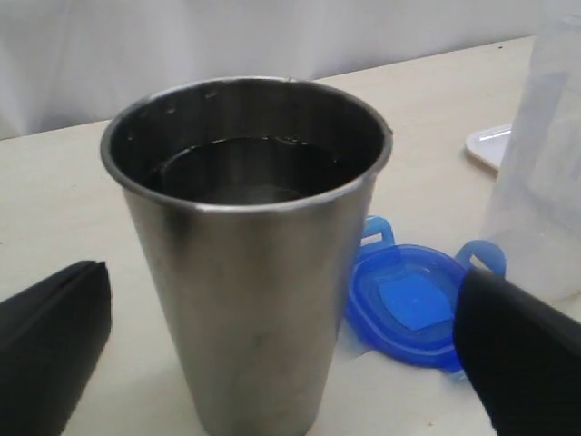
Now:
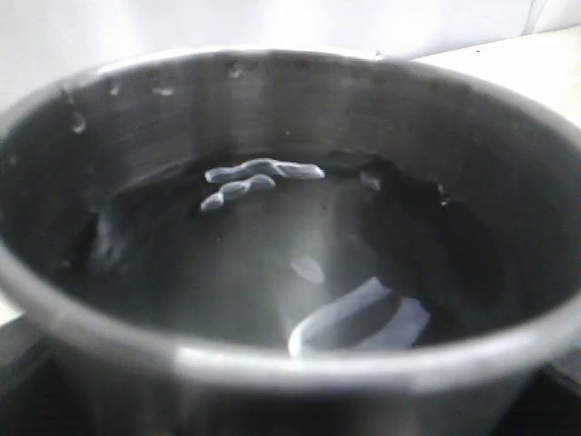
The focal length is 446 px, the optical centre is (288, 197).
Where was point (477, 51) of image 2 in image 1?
[501, 46]
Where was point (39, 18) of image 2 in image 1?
[116, 24]
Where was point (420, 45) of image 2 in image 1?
[445, 41]
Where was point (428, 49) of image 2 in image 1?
[452, 44]
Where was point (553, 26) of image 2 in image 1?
out of view
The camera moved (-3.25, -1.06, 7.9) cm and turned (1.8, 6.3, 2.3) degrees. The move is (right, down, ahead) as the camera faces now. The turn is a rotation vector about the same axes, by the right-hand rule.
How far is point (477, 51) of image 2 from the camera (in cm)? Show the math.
Match in image 1: (501, 46)
Lens distortion: small
Corrected for the turn = (501, 46) rotated by (-1.8, -6.3, -2.3) degrees = (436, 61)
Disparity in x = 436 - 477 = -41 px
Pixels from centre = 436 - 288 = 148 px
Depth = (focal length * move right - pixels from centre * move ahead) / disparity = (446 * (-3.25) - 148 * 7.9) / (-41) = (-1449.5 - 1169.2) / (-41) = -2618.7 / (-41) = 63.9 cm
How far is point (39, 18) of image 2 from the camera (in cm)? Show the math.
Match in image 1: (116, 24)
Lens distortion: small
Corrected for the turn = (116, 24) rotated by (-1.8, -6.3, -2.3) degrees = (52, 40)
Disparity in y = 40 - 18 = 22 px
Pixels from centre = 40 - 197 = -157 px
Depth = (focal length * move down - pixels from centre * move ahead) / disparity = (446 * (-1.06) - (-157) * 7.9) / 22 = (-472.76 - (-1240.3)) / 22 = 767.54 / 22 = 34.9 cm
